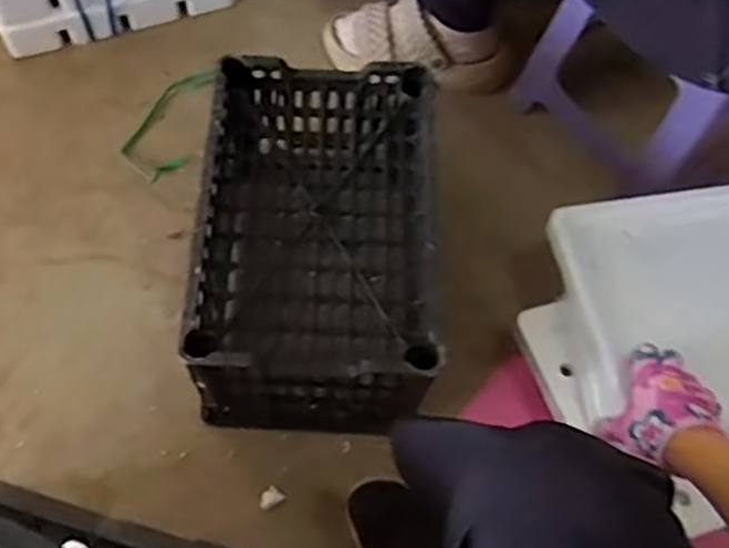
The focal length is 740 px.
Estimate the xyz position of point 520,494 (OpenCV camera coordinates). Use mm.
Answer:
(103, 146, 509)

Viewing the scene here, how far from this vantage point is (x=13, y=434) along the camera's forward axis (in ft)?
2.729

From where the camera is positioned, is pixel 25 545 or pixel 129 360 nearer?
pixel 25 545

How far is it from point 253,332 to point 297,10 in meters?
0.651

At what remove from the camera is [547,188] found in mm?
1045

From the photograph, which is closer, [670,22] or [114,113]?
[670,22]

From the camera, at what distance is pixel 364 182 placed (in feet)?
2.616

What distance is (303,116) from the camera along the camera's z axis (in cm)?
87.3

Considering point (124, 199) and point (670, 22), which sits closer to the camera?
point (670, 22)

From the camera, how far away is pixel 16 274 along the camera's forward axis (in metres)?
0.920

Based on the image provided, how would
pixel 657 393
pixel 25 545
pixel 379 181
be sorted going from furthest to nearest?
pixel 379 181 → pixel 657 393 → pixel 25 545

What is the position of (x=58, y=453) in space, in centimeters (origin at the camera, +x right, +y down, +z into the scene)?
(-34.8, 20.3, 82.6)

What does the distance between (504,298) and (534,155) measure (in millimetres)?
240

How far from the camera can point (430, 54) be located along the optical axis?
104.2 centimetres

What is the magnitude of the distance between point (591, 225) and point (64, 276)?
644mm

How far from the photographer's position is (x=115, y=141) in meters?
1.016

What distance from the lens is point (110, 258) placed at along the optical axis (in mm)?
943

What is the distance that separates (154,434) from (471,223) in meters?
0.550

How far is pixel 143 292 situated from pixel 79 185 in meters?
0.192

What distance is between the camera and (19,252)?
93.3 centimetres

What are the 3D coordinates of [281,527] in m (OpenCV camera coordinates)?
(-0.090, 0.272, 0.803)

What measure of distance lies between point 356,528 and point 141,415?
0.905ft

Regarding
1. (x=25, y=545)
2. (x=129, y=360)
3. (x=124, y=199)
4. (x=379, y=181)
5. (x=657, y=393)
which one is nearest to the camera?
(x=25, y=545)
